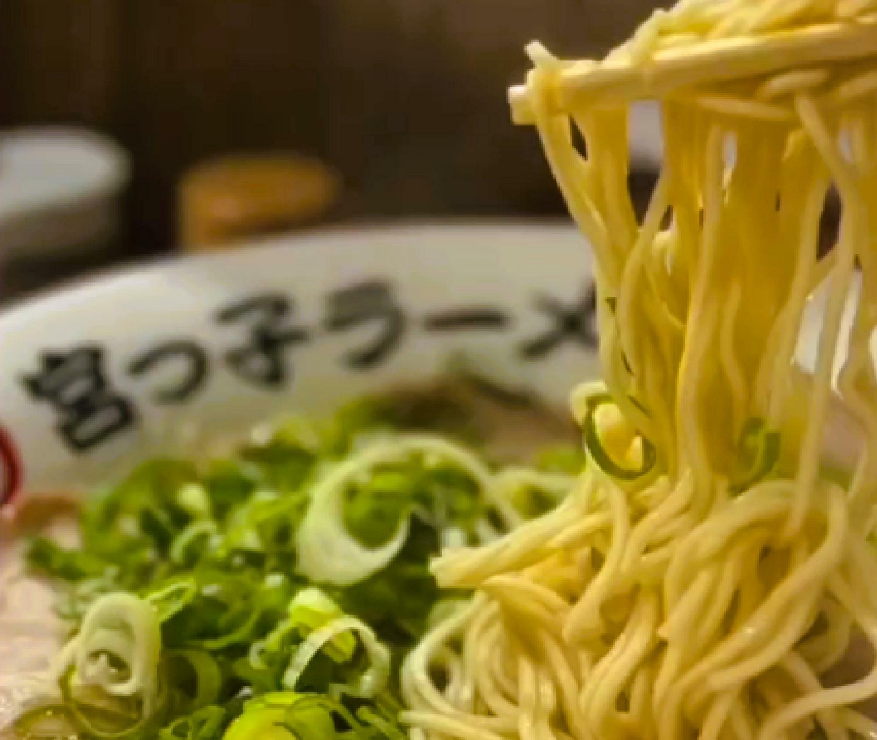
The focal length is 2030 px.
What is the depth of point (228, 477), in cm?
61.2
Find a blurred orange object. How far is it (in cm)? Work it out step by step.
Pixel: (252, 198)
Edge pixels: (179, 214), (338, 179)
Size in pixels = √((338 - 179)² + (214 - 179)²) = 163 px
Real size ≈ 6.5 cm
Distance from the camera = focal length × real size / size in pixels = 2030 × 6.5 / 163 = 81.0 cm
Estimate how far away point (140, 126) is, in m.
0.920
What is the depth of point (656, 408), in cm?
47.8
